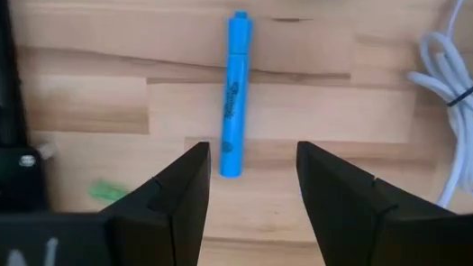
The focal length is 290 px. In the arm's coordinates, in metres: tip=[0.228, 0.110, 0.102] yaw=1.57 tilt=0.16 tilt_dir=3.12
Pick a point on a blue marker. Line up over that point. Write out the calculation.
Blue marker: pixel (234, 96)
Going straight down, the gripper lands at: (243, 106)
Error right in the picture ~ -0.006 m
Error up in the picture ~ 0.008 m
Picture right, in the arm's axes = (cos(yaw), sin(yaw)) = (cos(1.57), sin(1.57)) = (0.001, 1.000)
Picture up, in the arm's axes = (-sin(yaw), cos(yaw)) = (-1.000, 0.001)
Move = error right * picture right + error up * picture up = -0.006 * (0.001, 1.000) + 0.008 * (-1.000, 0.001) = (-0.008, -0.006) m
New position = tip + move = (0.228, 0.110) + (-0.008, -0.006) = (0.220, 0.104) m
Distance to move = sqrt((-0.008)**2 + (-0.006)**2) = 0.010 m
Lined up before the move (within 0.02 m)? 0.010 < 0.02, so yes
